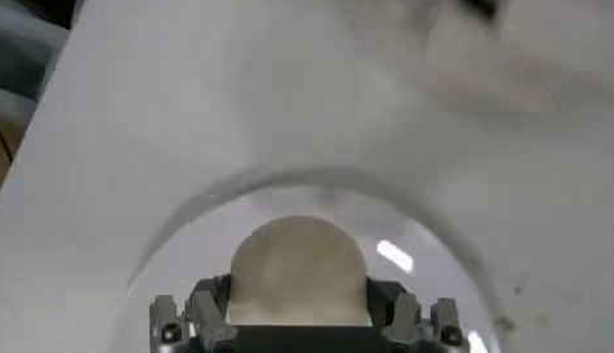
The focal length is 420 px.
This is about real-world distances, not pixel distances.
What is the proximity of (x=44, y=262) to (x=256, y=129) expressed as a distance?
0.688 ft

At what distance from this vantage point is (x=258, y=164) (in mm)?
365

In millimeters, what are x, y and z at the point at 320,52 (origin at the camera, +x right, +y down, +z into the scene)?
(11, -112, 384)

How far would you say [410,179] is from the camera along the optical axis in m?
0.379

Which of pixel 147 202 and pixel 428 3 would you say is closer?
pixel 428 3

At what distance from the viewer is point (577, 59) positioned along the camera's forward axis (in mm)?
193

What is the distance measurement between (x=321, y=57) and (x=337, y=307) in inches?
9.46

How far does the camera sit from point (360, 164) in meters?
0.375

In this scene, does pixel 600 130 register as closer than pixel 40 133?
No

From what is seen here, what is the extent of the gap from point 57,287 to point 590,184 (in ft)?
1.550

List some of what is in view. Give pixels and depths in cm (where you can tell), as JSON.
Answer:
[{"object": "held baozi", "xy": [298, 263]}, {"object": "plate", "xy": [163, 257], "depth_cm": 31.9}]

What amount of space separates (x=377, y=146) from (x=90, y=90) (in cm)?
25.6

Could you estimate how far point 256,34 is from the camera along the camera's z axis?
0.379 m

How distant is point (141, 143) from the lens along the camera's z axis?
356 mm

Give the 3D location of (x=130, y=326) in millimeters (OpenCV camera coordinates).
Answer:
(-136, 116, 313)

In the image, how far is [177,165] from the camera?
357 millimetres

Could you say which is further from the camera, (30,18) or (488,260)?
(30,18)

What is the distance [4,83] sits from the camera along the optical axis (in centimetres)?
87.0
